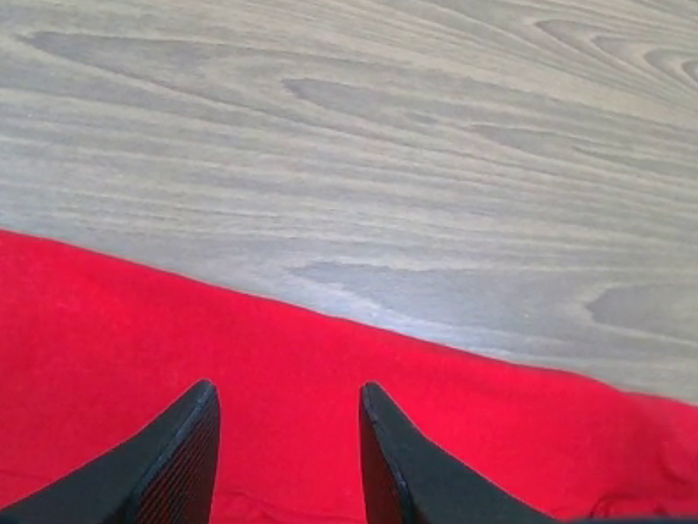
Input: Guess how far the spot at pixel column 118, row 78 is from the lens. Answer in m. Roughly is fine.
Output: 0.31 m.
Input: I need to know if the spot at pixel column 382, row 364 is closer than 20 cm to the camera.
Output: No.
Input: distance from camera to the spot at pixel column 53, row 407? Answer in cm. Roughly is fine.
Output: 27 cm.
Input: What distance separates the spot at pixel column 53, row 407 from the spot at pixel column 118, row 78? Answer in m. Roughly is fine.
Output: 0.15 m.
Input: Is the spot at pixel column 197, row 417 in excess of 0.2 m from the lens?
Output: No.
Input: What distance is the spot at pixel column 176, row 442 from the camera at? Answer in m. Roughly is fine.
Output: 0.10 m.
